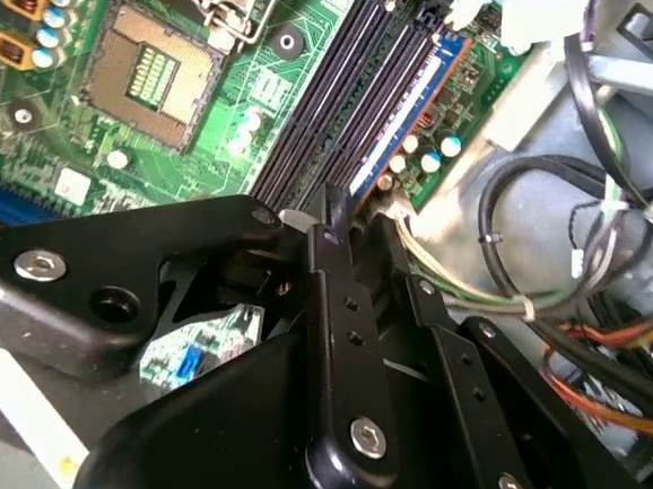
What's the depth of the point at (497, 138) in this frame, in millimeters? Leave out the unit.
186

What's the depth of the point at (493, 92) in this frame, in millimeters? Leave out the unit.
171

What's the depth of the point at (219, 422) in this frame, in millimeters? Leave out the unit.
63

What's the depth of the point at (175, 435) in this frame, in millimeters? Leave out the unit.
58

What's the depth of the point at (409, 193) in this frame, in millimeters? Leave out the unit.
191

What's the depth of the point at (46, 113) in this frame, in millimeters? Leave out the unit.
173

